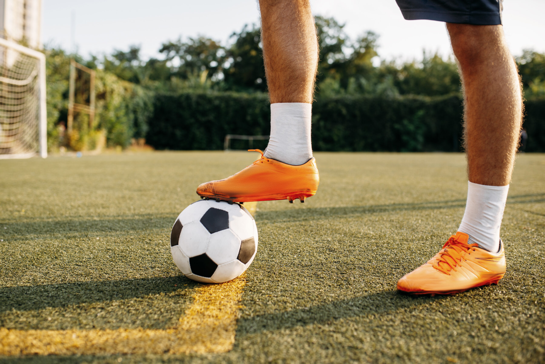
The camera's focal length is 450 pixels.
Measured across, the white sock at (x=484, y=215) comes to 9.0 centimetres.
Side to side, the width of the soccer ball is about 20.8 centimetres.
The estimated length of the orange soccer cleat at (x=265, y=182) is 31.6 centimetres.
